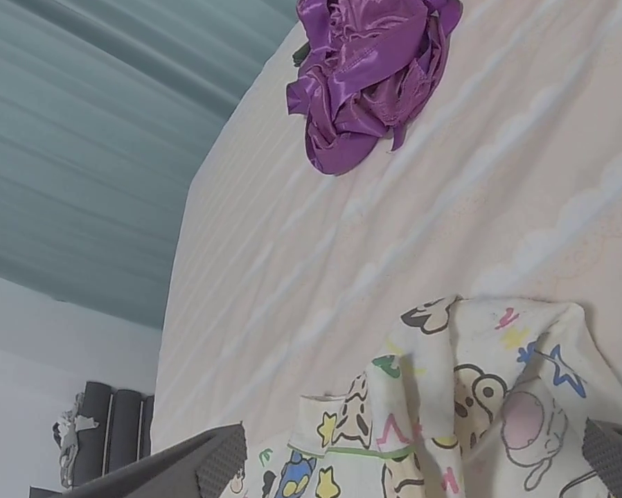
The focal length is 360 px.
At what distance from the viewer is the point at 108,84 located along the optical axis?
4.621 feet

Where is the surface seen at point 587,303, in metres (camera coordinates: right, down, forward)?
(0.113, 0.023, 0.119)

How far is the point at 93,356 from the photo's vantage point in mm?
2012

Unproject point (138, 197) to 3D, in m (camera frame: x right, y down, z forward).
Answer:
(-0.884, -0.255, 1.806)

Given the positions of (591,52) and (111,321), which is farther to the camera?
(111,321)

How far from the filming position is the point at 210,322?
54.7 cm

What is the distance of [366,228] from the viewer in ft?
0.94

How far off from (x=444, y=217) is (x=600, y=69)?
0.427 feet

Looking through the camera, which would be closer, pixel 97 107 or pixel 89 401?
pixel 97 107

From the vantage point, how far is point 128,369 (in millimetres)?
2093

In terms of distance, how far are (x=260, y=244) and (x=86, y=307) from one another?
2225 mm

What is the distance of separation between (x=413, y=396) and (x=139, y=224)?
202.5 cm

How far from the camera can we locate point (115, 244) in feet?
6.45

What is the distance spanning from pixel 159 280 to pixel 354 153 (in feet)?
6.92

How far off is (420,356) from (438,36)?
0.922ft

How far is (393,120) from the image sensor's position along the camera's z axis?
282 mm

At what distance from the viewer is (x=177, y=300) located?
0.84 m

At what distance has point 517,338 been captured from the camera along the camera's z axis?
125mm

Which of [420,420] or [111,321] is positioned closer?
[420,420]

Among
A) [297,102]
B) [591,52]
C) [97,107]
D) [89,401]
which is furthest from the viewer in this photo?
[89,401]

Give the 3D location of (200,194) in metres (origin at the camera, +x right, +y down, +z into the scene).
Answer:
(-0.346, -0.165, 1.124)

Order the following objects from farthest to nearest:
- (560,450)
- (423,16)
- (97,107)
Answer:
(97,107)
(423,16)
(560,450)

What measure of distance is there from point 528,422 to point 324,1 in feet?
1.54
